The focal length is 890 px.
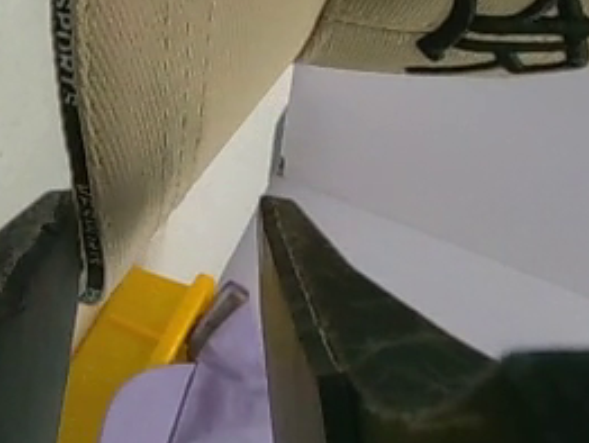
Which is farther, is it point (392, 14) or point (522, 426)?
point (392, 14)

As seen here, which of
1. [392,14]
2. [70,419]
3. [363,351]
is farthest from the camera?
[70,419]

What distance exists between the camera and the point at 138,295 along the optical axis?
2.038 ft

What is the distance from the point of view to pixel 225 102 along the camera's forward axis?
0.15 m

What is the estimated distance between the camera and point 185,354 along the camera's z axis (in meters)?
0.62

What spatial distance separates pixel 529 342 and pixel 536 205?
0.16 m

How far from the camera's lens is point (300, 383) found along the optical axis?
85 mm

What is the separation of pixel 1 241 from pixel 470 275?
1.02 metres

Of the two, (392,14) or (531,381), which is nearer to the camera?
(531,381)

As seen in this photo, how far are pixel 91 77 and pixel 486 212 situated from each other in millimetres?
961

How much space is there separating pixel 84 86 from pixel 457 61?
10.3 cm

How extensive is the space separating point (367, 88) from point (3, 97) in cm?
62.9

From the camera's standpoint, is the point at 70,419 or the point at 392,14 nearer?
the point at 392,14

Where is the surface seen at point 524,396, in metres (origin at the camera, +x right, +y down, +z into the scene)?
(0.009, 0.007, 0.037)

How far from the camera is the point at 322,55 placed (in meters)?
0.20

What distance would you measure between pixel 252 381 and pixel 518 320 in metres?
0.52

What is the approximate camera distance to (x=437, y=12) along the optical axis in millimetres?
184

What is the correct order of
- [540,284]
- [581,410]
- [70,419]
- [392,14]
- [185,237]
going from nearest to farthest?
[581,410]
[392,14]
[70,419]
[185,237]
[540,284]

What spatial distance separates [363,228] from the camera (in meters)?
1.11

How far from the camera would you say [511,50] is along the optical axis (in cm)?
19.1

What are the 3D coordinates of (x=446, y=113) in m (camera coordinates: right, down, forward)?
(0.159, -0.116, 0.949)

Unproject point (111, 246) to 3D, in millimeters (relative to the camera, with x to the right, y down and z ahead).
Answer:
(-29, 4, 140)

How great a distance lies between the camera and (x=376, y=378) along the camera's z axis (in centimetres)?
7.1
